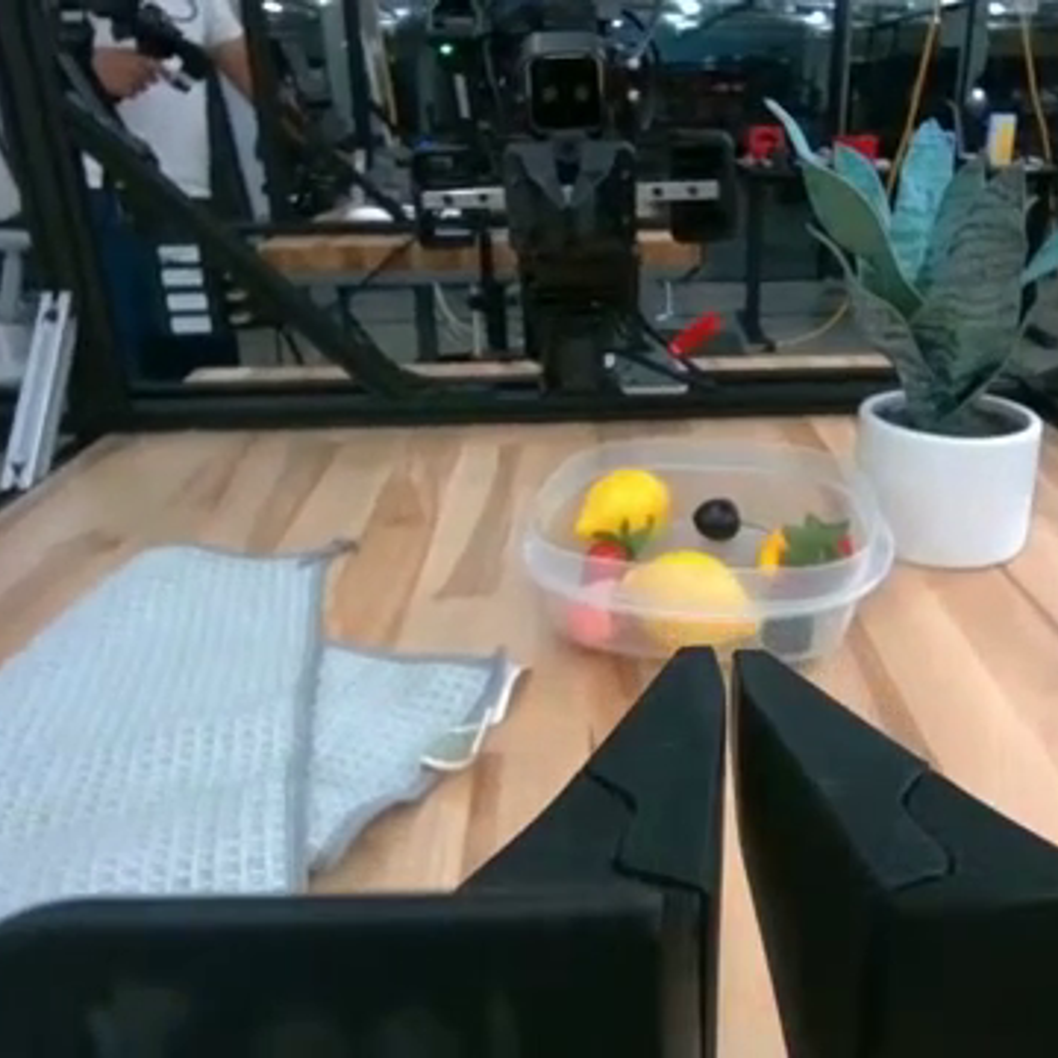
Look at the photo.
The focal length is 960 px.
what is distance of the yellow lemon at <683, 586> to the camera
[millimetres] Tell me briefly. 400 millimeters.
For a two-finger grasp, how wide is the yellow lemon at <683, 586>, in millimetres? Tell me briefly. Maybe 42 millimeters.
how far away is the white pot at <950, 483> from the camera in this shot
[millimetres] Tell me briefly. Somewhere near 489 millimeters.
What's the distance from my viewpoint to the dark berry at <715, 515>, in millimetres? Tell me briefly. It's about 519 millimeters away.
